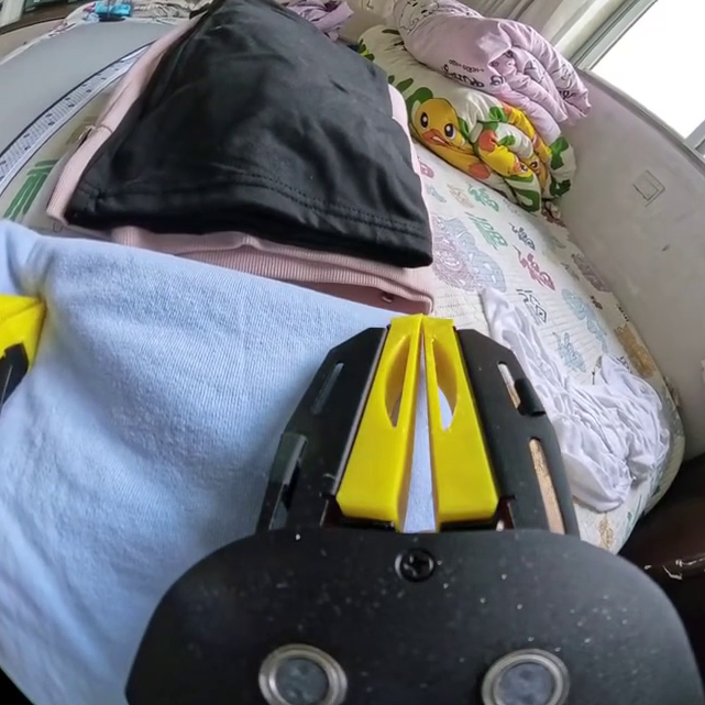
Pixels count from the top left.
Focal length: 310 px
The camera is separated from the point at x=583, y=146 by 0.831 m.
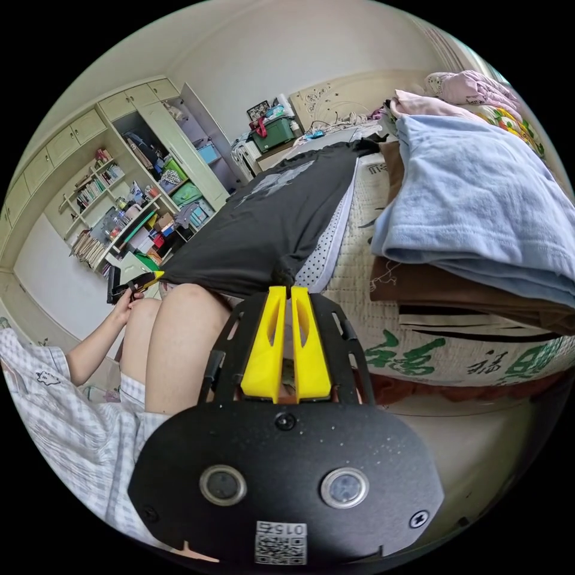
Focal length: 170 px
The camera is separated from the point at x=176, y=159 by 1.707 m.
